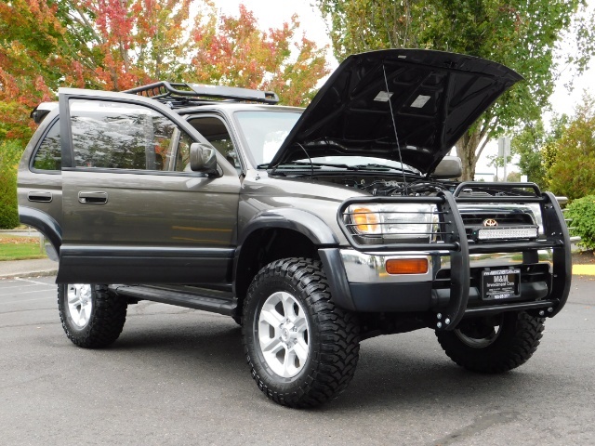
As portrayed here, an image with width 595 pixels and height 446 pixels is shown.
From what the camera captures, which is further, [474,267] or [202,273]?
[202,273]

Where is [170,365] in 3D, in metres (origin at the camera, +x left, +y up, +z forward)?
(1.01, -1.13, 6.10)

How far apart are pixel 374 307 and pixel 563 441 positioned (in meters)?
1.21

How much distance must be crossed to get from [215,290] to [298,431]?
63.5 inches

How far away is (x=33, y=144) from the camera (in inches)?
237

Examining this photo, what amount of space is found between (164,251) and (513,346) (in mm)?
2555

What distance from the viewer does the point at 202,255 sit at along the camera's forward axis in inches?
210

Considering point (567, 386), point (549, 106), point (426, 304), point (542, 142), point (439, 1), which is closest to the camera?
point (426, 304)

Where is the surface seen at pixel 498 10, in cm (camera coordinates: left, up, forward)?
(-389, 411, 1486)

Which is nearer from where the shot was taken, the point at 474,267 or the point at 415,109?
the point at 474,267

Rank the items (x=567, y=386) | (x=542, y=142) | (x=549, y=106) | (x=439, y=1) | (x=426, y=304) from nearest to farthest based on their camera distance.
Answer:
(x=426, y=304) → (x=567, y=386) → (x=439, y=1) → (x=549, y=106) → (x=542, y=142)

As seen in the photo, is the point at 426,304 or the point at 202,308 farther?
the point at 202,308

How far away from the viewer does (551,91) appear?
18969 millimetres

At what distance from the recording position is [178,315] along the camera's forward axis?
895cm

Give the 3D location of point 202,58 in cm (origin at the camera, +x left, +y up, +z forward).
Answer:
(196, 339, 1577)

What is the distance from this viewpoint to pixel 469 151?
18.8 m

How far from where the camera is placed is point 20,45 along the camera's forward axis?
47.8ft

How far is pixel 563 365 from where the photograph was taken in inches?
233

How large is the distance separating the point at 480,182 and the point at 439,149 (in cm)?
135

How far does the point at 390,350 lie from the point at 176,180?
2522mm

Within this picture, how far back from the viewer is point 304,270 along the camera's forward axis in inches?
182

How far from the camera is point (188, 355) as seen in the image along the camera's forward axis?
653 centimetres

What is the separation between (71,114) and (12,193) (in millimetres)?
20239
